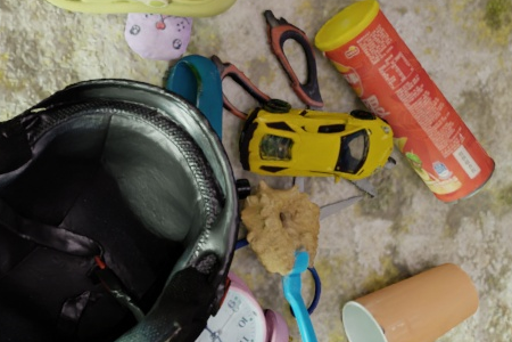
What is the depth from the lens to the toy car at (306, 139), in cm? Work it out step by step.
Edges: (239, 136), (394, 144)
True size across the view ≈ 14.7 cm
Size in pixels = √((394 − 239)² + (144 − 136)²) = 155 px
Focal length ≈ 1040 px
Distance = focal length × true size / size in pixels = 1040 × 14.7 / 155 = 98.6 cm
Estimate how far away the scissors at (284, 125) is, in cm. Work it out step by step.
Edges: (264, 16), (394, 161)
True size across the view ≈ 19.1 cm
Size in pixels = √((394 − 264)² + (161 − 16)²) = 195 px
Distance = focal length × true size / size in pixels = 1040 × 19.1 / 195 = 101.9 cm
